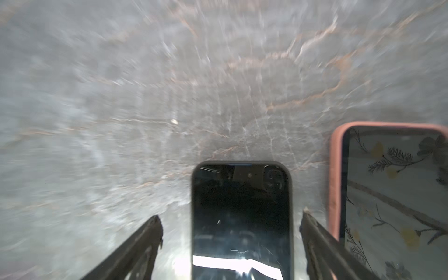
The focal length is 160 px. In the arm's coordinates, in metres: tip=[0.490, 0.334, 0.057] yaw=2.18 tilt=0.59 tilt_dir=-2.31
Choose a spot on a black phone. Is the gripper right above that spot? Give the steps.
Black phone: pixel (241, 218)
Where the gripper would land: (233, 206)
Offset right in the picture ~ 0.006 m
Offset up in the picture ~ -0.008 m
Picture right, in the arm's axes = (cos(yaw), sin(yaw)) = (cos(2.18), sin(2.18)) = (-0.572, 0.820)
Picture up, in the arm's axes = (-sin(yaw), cos(yaw)) = (-0.820, -0.572)
Move = offset right * picture right + offset up * picture up = 0.006 * (-0.572, 0.820) + (-0.008) * (-0.820, -0.572) = (0.003, 0.009) m
Target = tip + move = (0.490, 0.334) + (0.003, 0.009) = (0.493, 0.343) m
Distance to move = sqrt(0.003**2 + 0.009**2) = 0.009 m
Lined up (within 0.02 m)? 0.009 < 0.02, so yes
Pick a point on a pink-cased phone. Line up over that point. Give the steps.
Pink-cased phone: pixel (335, 181)
Where the gripper would land: (233, 206)
Offset right in the picture ~ 0.073 m
Offset up in the picture ~ 0.021 m
Picture right, in the arm's axes = (cos(yaw), sin(yaw)) = (cos(2.18), sin(2.18)) = (-0.572, 0.820)
Picture up, in the arm's axes = (-sin(yaw), cos(yaw)) = (-0.820, -0.572)
Move = offset right * picture right + offset up * picture up = 0.073 * (-0.572, 0.820) + 0.021 * (-0.820, -0.572) = (-0.059, 0.048) m
Target = tip + move = (0.490, 0.334) + (-0.059, 0.048) = (0.431, 0.382) m
Distance to move = sqrt((-0.059)**2 + 0.048**2) = 0.076 m
Lined up already (within 0.02 m)? 0.076 >= 0.02, so no
